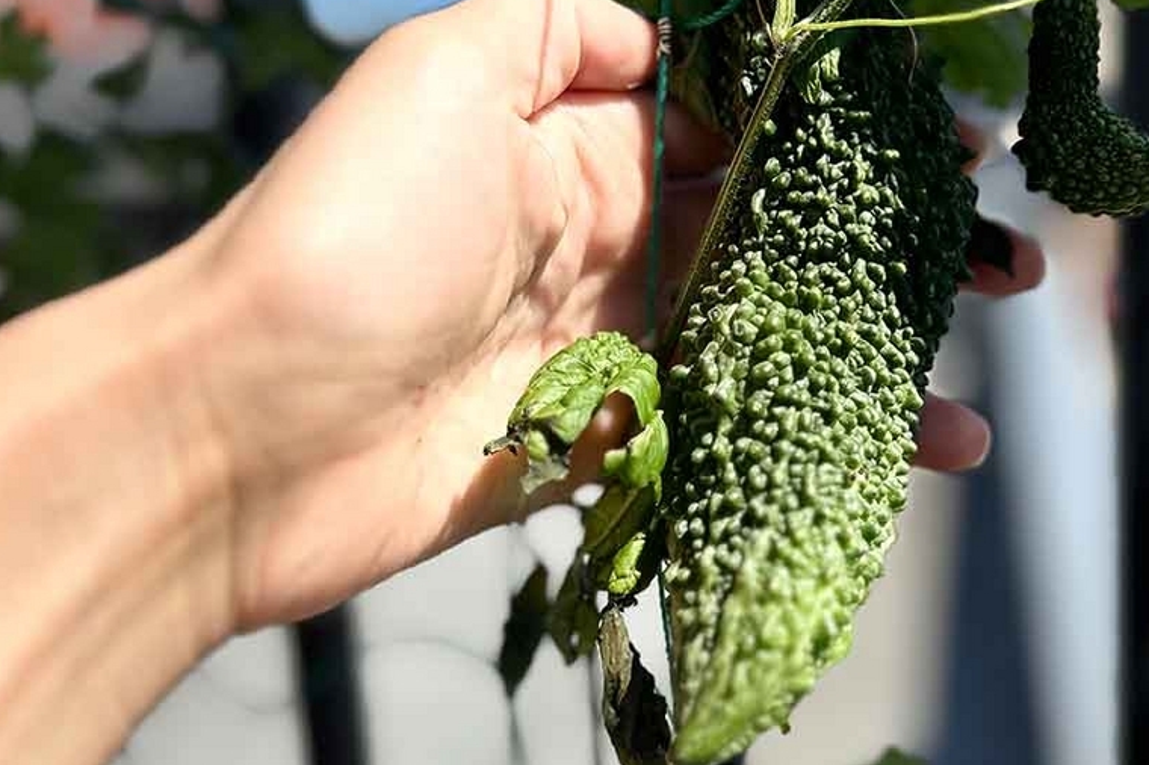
I want to know how far the small bitter melon at (1086, 123) is from the camera. No need to be exact. Write numbers in words.
thirty-two centimetres

